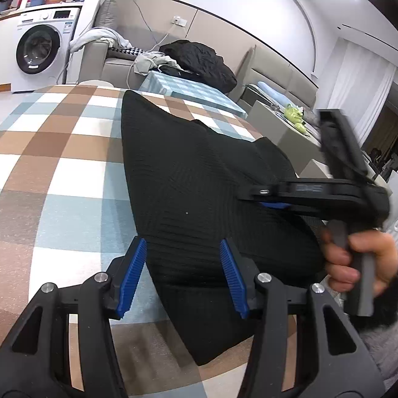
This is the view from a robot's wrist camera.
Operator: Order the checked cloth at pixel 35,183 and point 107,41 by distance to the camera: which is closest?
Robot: It's the checked cloth at pixel 35,183.
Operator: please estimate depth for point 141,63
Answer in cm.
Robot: Point 141,63 sits about 130.5 cm away.
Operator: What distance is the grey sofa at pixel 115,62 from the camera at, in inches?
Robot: It's roughly 49.9 in from the lens.
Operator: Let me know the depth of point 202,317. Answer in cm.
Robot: Roughly 15.1 cm from the viewpoint.
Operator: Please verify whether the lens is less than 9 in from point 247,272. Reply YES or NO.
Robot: YES
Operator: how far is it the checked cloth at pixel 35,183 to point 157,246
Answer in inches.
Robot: It's about 6.8 in.
